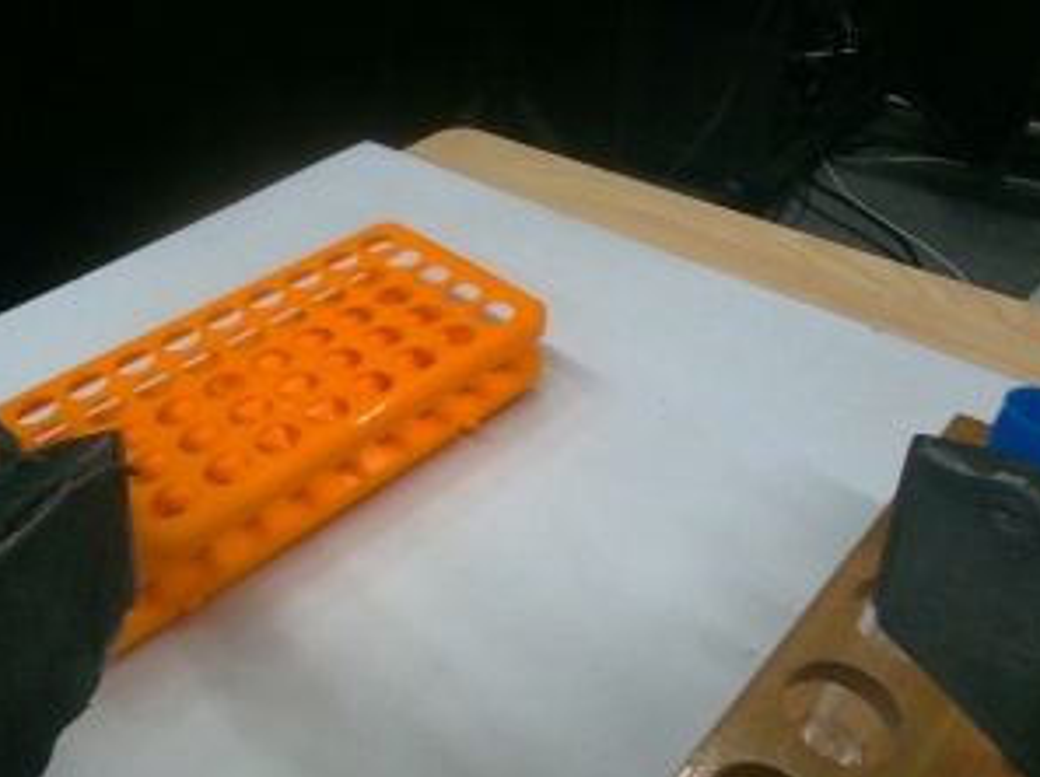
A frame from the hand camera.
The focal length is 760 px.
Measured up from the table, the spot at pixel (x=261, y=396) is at 5 centimeters.
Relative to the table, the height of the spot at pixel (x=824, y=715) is 8 centimeters.
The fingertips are 16 centimeters off the table.
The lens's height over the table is 25 centimeters.
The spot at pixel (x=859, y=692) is 8 centimeters above the table.
